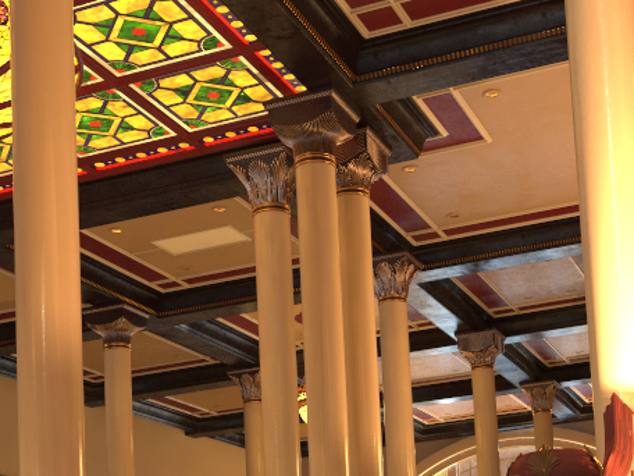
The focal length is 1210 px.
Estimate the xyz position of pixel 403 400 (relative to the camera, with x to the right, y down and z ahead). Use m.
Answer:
(1.05, 1.92, 14.63)

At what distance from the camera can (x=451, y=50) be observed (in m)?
10.7

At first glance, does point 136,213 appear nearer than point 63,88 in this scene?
No

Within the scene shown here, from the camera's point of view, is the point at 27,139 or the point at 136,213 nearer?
the point at 27,139

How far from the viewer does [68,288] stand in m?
6.93

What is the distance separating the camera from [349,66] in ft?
35.8

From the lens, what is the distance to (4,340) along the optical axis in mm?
18191

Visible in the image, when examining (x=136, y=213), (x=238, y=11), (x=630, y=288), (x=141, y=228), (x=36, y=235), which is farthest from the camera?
(x=141, y=228)

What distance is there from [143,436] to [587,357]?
8712 millimetres

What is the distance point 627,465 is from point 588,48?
6.69ft

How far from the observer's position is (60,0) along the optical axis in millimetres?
7490

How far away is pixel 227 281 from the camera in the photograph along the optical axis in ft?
55.1

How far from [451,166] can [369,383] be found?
3.27 m

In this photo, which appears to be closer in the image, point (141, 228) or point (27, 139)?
point (27, 139)

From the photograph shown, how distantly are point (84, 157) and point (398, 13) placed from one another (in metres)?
3.95

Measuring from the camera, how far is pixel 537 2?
10394 mm

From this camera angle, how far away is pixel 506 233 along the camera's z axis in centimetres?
1542

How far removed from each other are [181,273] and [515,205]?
4564 millimetres

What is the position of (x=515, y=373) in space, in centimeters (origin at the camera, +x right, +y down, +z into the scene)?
(354, 236, 2154)

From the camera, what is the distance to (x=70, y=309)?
6.89 meters

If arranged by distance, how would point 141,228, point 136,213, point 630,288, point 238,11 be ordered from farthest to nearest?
point 141,228
point 136,213
point 238,11
point 630,288

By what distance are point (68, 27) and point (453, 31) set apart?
4129mm

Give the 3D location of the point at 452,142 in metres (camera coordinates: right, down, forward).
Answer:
(1.38, -0.95, 12.96)
